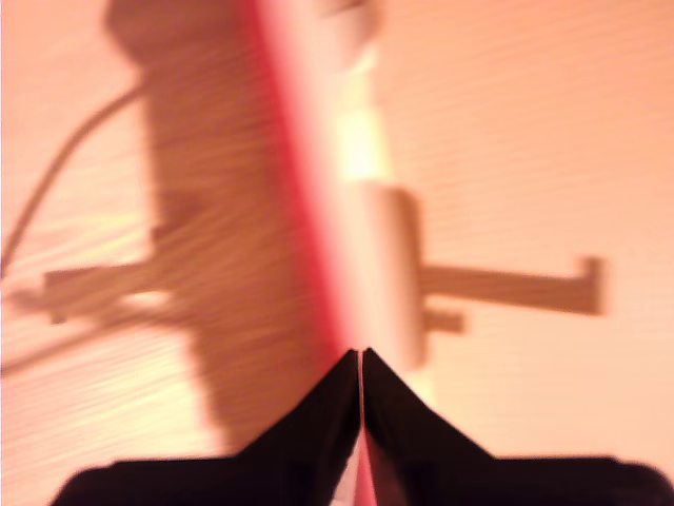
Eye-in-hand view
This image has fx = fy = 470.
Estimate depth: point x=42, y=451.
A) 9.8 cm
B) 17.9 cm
B
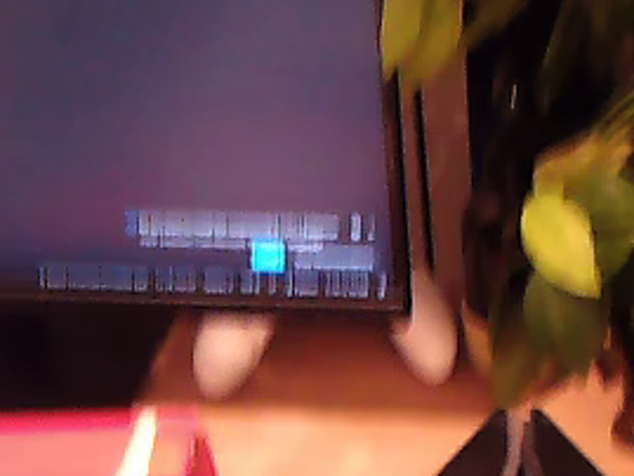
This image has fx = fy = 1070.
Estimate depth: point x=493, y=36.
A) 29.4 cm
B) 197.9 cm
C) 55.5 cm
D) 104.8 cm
C
